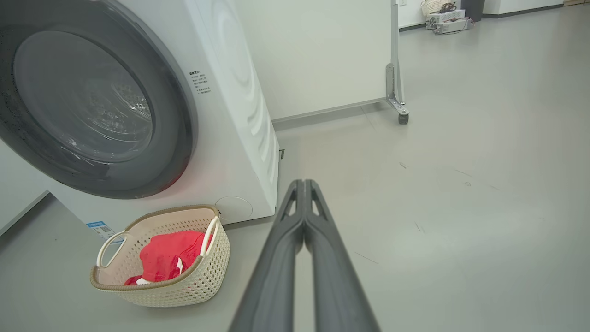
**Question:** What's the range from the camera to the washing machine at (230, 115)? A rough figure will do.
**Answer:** Approximately 20 in

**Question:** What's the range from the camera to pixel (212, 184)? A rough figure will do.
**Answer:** Approximately 24 in

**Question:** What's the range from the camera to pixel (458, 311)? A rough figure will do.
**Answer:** Approximately 16 in

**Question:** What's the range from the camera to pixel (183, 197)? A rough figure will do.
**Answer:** Approximately 25 in

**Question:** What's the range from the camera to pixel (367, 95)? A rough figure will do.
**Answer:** Approximately 43 in

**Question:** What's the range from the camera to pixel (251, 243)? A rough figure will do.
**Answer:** Approximately 26 in

